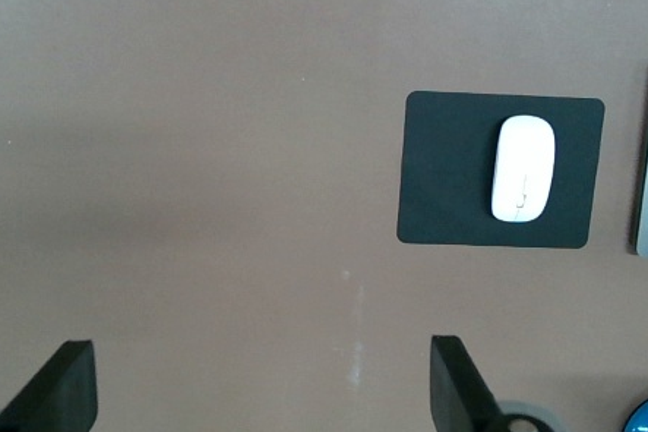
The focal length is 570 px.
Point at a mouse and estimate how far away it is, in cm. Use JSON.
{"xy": [525, 150], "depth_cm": 57.0}
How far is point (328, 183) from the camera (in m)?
0.590
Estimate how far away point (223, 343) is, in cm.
61.7
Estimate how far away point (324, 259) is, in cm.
60.3
